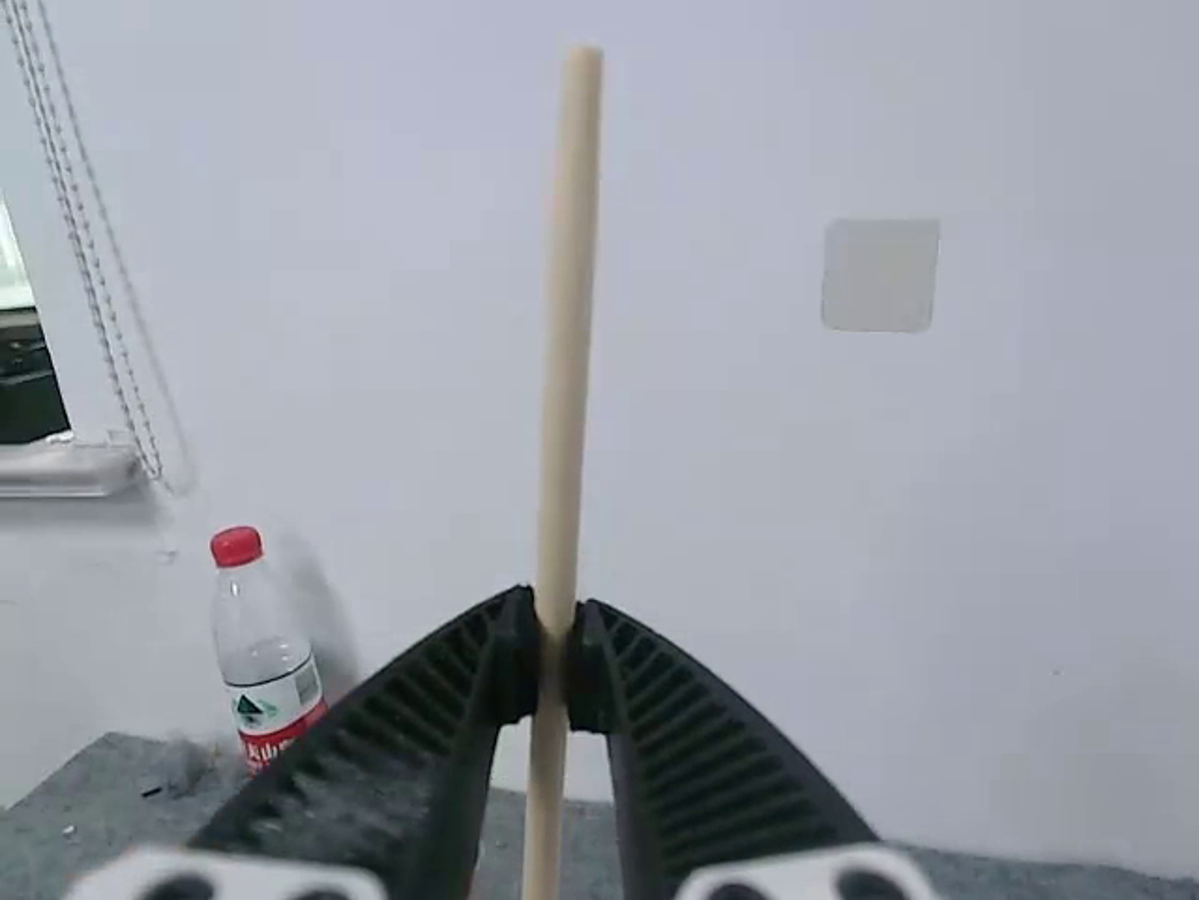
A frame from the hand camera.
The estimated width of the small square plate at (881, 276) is 5cm.
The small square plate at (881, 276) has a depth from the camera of 43cm.
